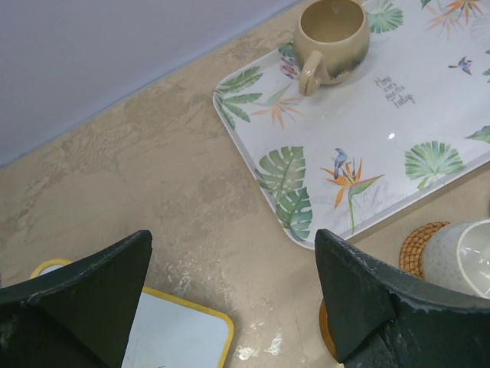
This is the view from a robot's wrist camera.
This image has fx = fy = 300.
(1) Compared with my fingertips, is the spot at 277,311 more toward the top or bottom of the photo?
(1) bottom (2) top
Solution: 1
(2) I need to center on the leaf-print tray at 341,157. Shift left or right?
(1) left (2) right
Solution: 2
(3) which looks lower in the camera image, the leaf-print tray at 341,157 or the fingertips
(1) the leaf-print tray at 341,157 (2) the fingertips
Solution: 2
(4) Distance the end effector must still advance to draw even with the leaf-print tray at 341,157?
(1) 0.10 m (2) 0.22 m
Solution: 2
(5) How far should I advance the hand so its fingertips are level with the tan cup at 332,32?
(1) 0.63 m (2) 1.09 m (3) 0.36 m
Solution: 3
